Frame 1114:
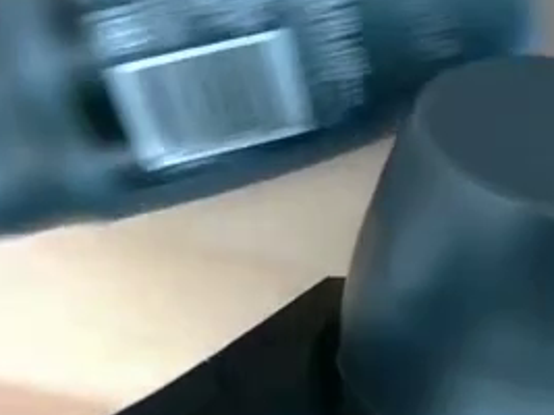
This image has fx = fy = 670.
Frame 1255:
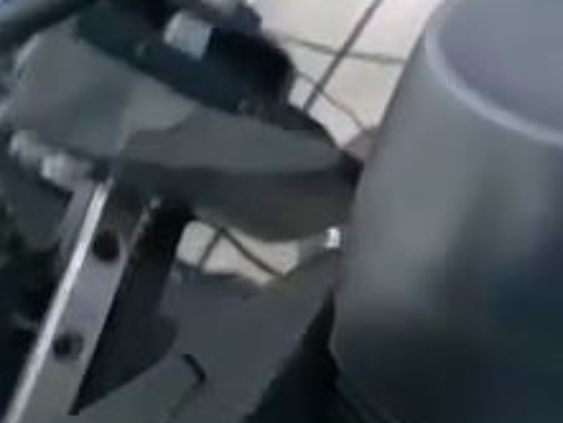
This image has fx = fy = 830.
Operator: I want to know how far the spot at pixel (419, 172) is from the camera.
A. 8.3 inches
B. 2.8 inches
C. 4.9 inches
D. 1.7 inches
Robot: B
